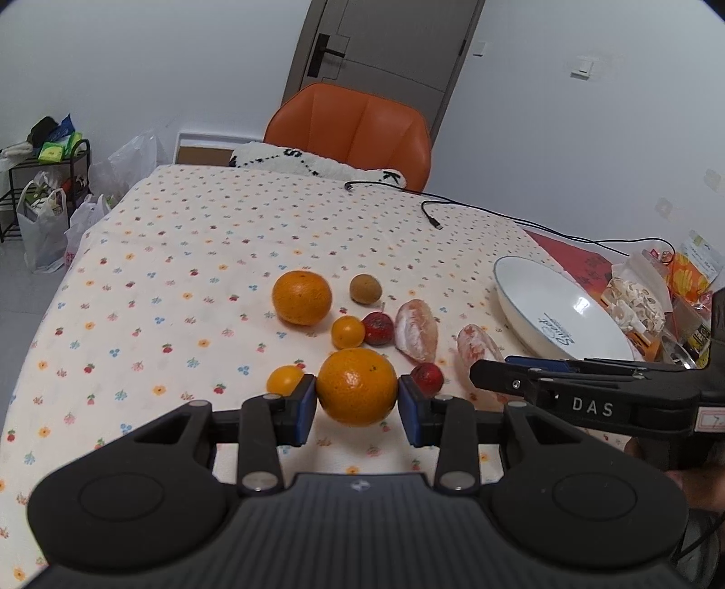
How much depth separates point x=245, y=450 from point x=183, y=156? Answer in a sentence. That's about 50.6 inches.
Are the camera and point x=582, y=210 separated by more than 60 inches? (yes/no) no
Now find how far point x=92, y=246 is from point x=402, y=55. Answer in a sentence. It comes to 69.4 inches.
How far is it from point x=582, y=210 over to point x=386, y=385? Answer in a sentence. I'd say 46.1 inches.
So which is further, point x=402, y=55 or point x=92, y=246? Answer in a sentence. That would be point x=402, y=55.
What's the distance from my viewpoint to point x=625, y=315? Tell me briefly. Roughly 16.8 inches.
